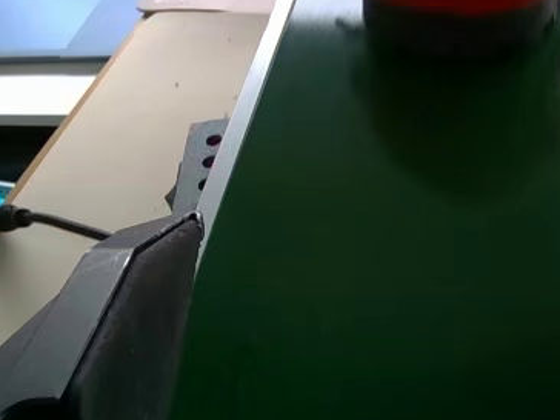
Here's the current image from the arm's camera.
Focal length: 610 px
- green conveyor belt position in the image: (403, 342)
